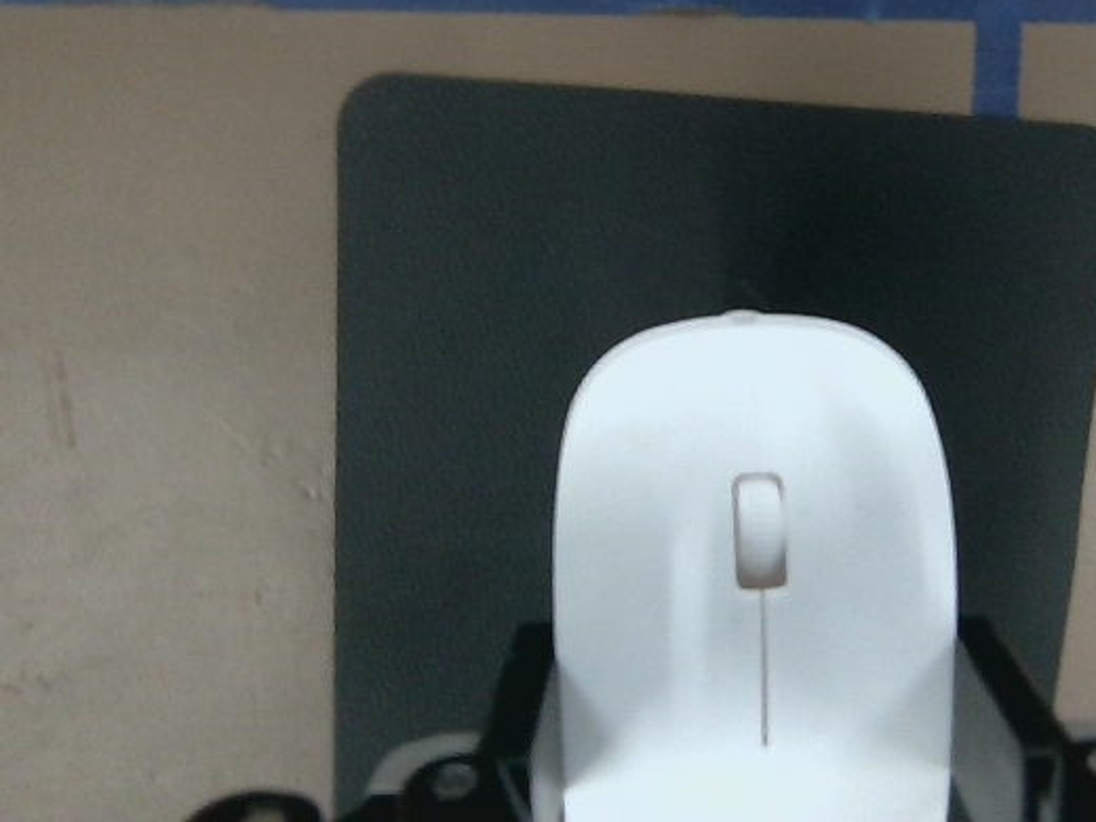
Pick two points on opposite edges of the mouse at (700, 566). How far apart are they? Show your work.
True size ≈ 5.8 cm
Endpoints: (555, 566), (953, 566)
Size in the image = 953 - 555 = 398 px
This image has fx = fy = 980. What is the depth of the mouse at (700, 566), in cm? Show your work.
Distance from the camera = focal length × true size / size in the image = 980 × 5.8 / 398 = 14.3 cm
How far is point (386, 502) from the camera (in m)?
0.207
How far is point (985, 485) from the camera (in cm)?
21.7
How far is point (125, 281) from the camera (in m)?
0.195
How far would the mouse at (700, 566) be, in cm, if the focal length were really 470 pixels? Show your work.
Distance from the camera = focal length × true size / size in the image = 470 × 5.8 / 398 = 6.8 cm
